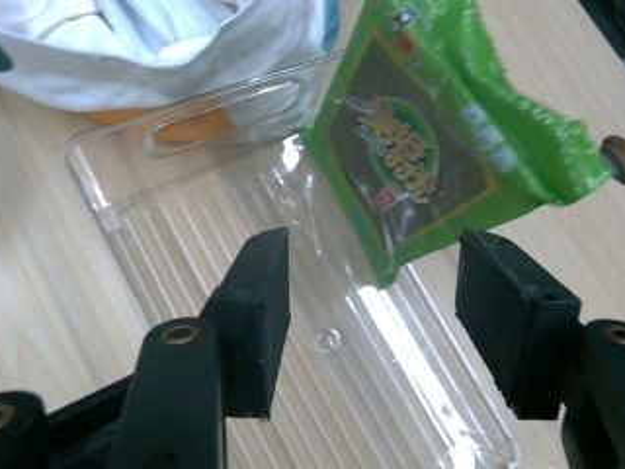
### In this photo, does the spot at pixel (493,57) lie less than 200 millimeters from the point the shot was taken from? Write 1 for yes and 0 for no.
1

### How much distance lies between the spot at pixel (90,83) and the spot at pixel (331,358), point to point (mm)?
188 millimeters.

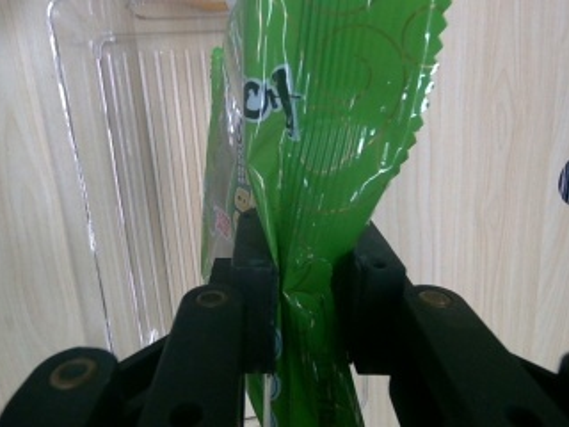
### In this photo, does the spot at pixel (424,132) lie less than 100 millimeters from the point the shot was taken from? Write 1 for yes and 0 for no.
0

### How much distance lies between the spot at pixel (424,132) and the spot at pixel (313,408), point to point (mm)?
271 millimeters.

